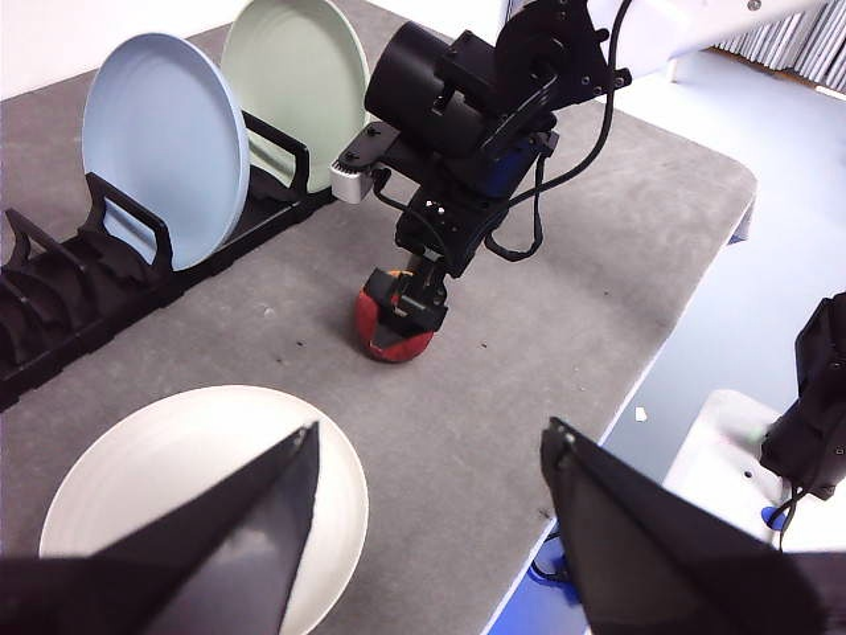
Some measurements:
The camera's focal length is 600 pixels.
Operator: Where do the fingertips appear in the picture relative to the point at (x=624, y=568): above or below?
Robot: above
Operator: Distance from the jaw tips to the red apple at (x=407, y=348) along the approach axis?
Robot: roughly 0.346 metres
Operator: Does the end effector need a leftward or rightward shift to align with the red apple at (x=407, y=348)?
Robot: left
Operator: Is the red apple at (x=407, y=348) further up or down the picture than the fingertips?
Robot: up
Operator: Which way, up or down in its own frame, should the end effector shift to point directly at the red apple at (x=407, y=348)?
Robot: down
